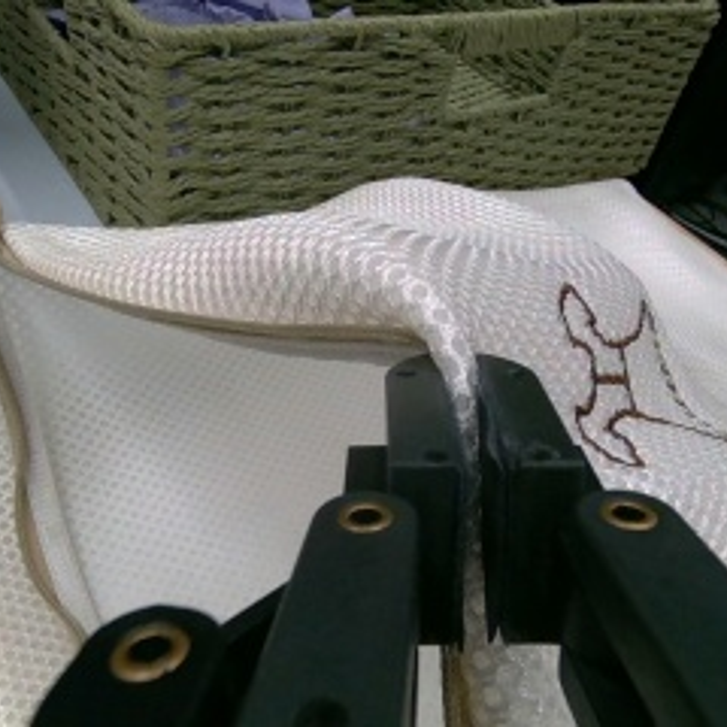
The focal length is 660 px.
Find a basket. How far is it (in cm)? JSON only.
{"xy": [213, 122], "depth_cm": 25.8}
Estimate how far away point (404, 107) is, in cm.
31.4
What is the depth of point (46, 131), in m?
0.352
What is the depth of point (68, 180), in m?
0.340
